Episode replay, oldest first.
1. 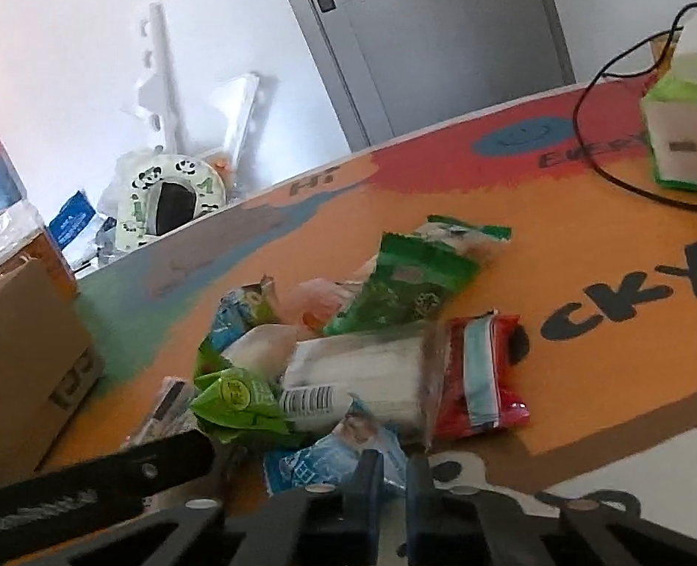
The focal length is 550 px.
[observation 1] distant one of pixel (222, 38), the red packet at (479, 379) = pixel (222, 38)
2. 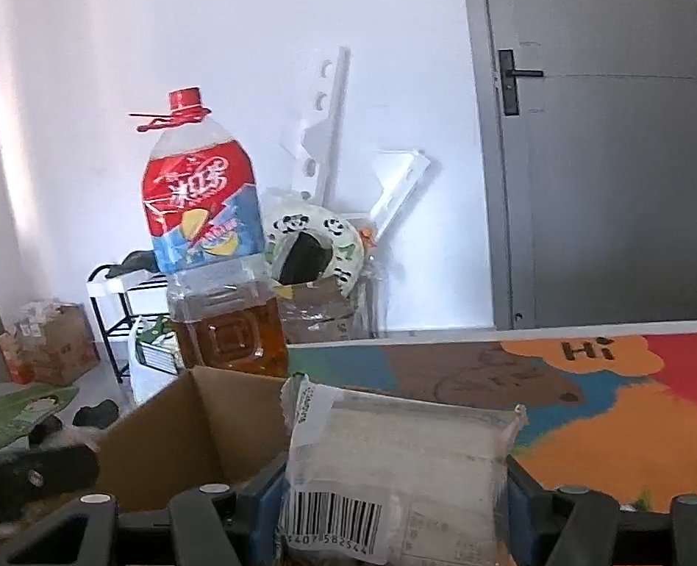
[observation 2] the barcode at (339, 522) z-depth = 11 cm
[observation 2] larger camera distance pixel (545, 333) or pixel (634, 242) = pixel (634, 242)
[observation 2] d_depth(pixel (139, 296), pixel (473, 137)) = 51 cm
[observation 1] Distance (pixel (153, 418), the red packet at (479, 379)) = 16 cm
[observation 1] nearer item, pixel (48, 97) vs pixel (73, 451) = pixel (73, 451)
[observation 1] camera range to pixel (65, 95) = 188 cm
